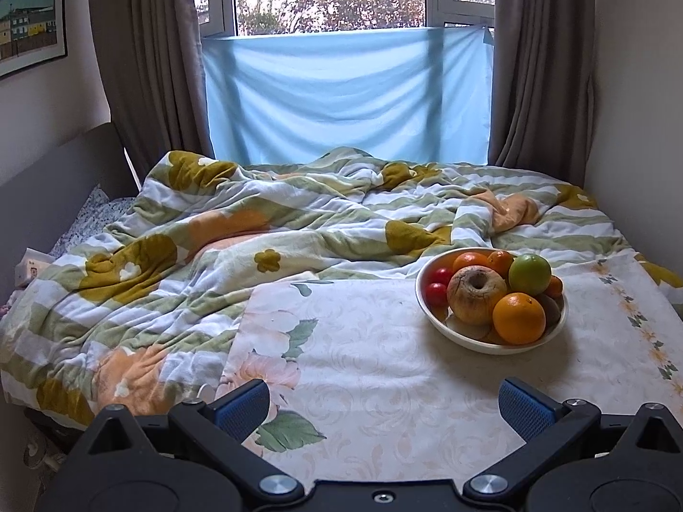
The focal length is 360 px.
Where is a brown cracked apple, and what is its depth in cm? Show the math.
Position in the image: (474, 289)
Endpoints: (460, 320), (488, 267)
Span in the image = √((488 − 460)² + (320 − 267)²) = 60 px
Actual span ≈ 7.0 cm
Depth = focal length × actual span / span in the image = 360 × 7.0 / 60 = 42.0 cm
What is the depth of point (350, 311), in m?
0.45
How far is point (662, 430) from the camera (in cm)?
7.1
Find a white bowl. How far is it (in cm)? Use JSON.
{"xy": [445, 258], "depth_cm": 48.2}
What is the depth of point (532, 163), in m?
1.41
